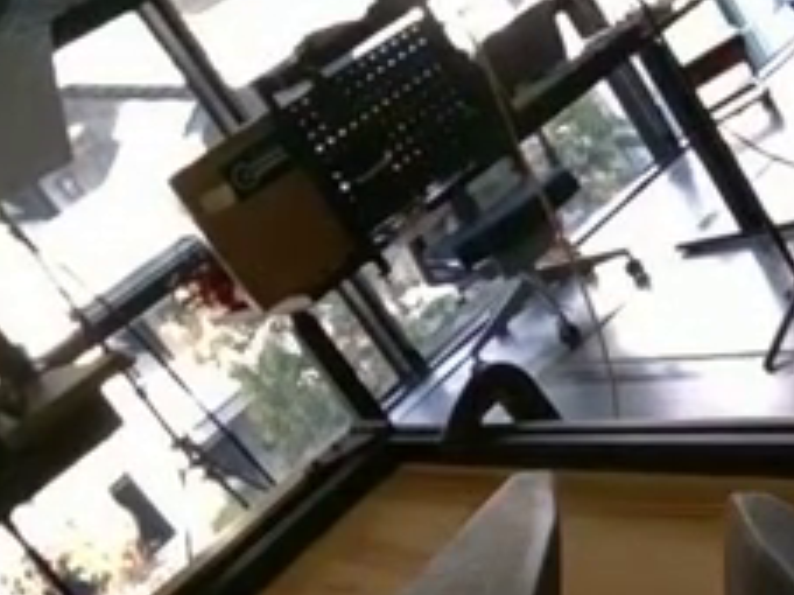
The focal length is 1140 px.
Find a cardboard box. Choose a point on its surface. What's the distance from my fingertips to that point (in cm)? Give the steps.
Where the fingertips would meet: pixel (675, 530), depth ≈ 10.9 cm
Cardboard box: pixel (257, 208), depth ≈ 249.7 cm
Forward = object depth - fingertip depth = 249.7 - 10.9 = 238.8 cm
Right of the fingertips ≈ -68.7 cm
Down from the fingertips ≈ -30.0 cm
Total distance = √(forward² + right² + down²) = √(238.8² + (-68.7)² + (-30.0)²) = 250.3 cm
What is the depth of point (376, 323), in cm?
380.9
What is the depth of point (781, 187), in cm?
383.9
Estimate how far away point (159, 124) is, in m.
3.644
